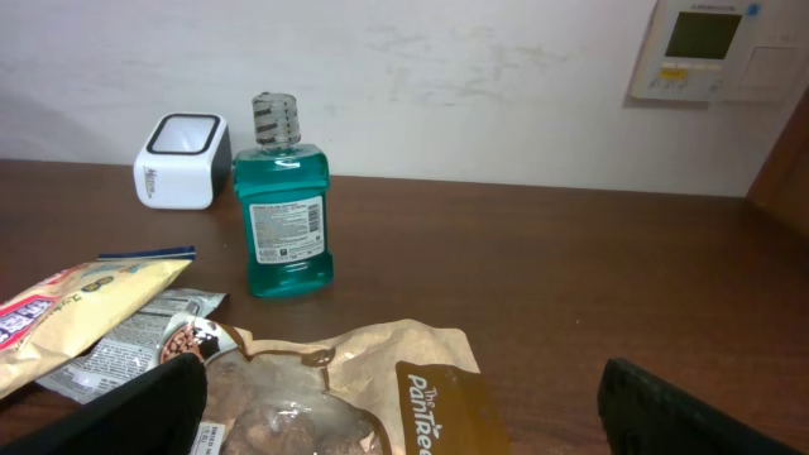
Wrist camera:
The blue bottle near (282, 168) lies ahead of the gripper tips, along the gripper axis, by 23.4 centimetres.
The lateral move that lines the hand up with the blue bottle near (282, 168) is 9.3 centimetres left.
The barcode near (316, 206) lies to the gripper's left.
